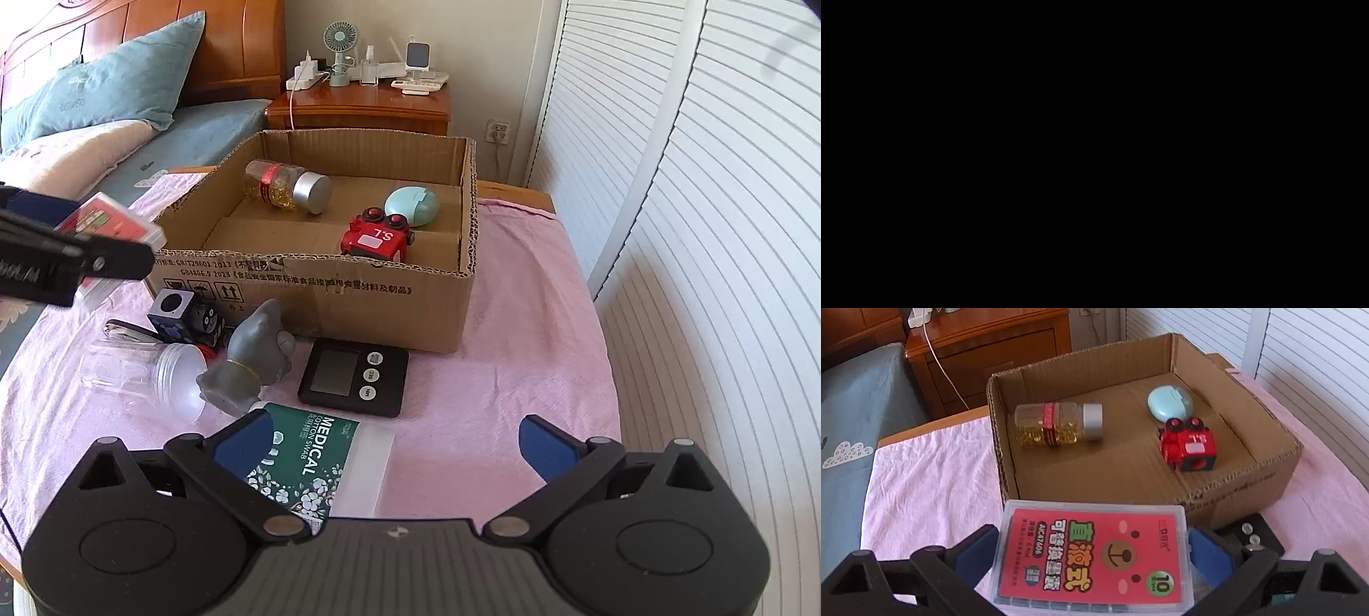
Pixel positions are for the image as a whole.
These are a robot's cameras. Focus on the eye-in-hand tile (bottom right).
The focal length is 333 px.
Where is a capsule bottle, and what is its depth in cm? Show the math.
Position in the image: (1058, 428)
Endpoints: (1015, 426), (1103, 421)
Span in the image = √((1103 - 1015)² + (426 - 421)²) = 88 px
True span ≈ 9.0 cm
Distance = focal length × true span / span in the image = 333 × 9.0 / 88 = 34.1 cm
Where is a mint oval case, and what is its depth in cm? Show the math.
Position in the image: (1169, 403)
Endpoints: (1147, 405), (1193, 403)
Span in the image = √((1193 - 1147)² + (405 - 403)²) = 46 px
True span ≈ 5.3 cm
Distance = focal length × true span / span in the image = 333 × 5.3 / 46 = 38.4 cm
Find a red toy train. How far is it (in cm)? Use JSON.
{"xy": [1187, 450], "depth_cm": 30.1}
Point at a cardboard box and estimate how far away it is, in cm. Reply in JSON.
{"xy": [1246, 481], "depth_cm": 23.8}
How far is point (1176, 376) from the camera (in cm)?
44.3
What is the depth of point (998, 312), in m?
0.86
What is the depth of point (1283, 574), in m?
0.08
